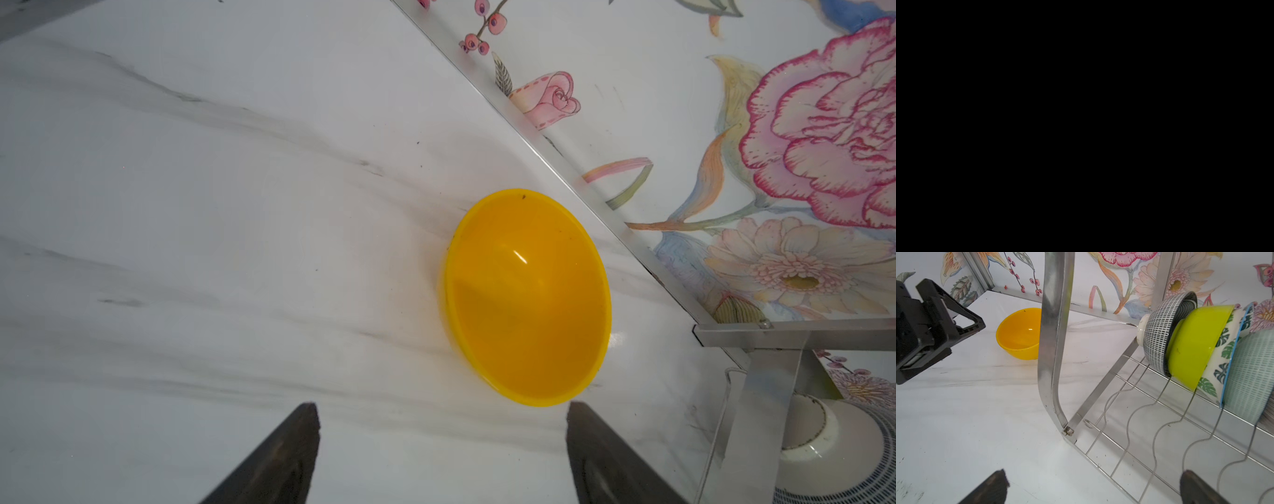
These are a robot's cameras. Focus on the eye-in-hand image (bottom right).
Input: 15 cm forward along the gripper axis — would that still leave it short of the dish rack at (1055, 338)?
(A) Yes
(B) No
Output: (B)
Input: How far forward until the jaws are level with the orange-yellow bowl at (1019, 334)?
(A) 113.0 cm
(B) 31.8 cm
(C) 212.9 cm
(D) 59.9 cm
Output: (B)
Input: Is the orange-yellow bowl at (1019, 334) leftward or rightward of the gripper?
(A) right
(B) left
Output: (B)
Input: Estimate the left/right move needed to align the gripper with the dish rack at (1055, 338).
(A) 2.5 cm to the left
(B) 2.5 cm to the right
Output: (A)
